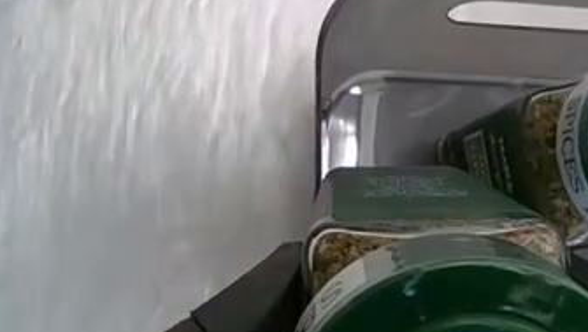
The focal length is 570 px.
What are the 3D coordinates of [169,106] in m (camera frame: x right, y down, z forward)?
(-0.045, -0.022, 0.217)

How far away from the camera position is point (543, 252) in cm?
7.4

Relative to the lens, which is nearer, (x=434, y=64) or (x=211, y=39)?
(x=434, y=64)

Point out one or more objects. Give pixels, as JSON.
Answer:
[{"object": "grey tray", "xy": [557, 7]}]

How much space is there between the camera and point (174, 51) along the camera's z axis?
0.218m

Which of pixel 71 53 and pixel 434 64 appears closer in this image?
pixel 434 64

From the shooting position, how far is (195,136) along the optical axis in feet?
0.709

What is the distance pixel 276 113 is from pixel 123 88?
5.6 centimetres

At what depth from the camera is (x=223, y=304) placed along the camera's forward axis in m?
0.080

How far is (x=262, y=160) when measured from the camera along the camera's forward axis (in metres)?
0.217

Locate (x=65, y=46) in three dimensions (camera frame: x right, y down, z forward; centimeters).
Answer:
(-8.1, -4.3, 21.6)

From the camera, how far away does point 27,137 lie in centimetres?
21.3

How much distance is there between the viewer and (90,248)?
0.212 metres

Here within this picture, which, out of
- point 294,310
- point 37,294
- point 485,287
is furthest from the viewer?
point 37,294

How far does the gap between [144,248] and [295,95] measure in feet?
0.258

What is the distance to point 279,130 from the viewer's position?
8.57 inches

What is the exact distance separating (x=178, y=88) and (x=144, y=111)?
15 millimetres
